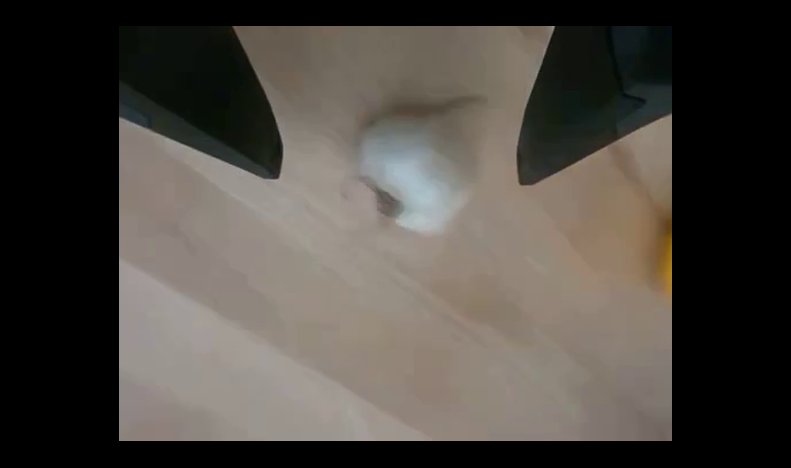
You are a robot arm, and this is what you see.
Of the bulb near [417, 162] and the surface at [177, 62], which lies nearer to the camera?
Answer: the surface at [177, 62]
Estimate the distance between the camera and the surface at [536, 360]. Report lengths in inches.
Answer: 8.7 in
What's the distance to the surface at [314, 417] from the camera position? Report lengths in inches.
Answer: 8.0 in
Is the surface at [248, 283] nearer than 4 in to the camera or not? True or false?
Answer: false
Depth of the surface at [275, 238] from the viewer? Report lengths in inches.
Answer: 6.7 in
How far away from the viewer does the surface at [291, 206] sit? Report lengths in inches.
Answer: 6.6 in
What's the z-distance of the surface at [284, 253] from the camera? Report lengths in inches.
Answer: 6.8 in
